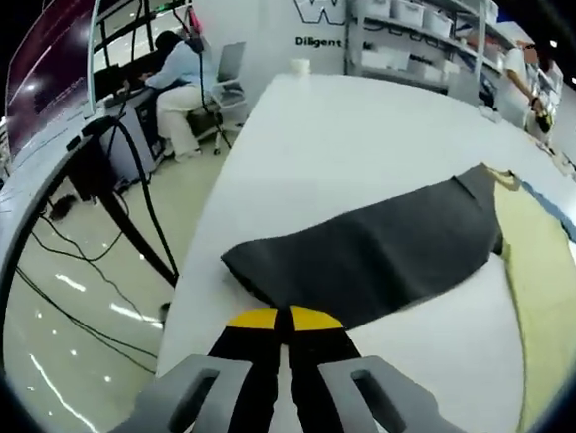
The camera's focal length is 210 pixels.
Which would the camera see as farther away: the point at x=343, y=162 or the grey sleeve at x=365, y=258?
It would be the point at x=343, y=162.
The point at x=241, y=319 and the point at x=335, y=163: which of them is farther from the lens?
The point at x=335, y=163 is further.
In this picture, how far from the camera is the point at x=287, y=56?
About 191.0 centimeters.
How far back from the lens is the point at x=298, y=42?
Approximately 180.1 centimeters.
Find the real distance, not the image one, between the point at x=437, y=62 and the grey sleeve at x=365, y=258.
Just about 287.3 centimeters.
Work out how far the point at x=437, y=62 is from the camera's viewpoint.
152.1 centimeters, roughly.
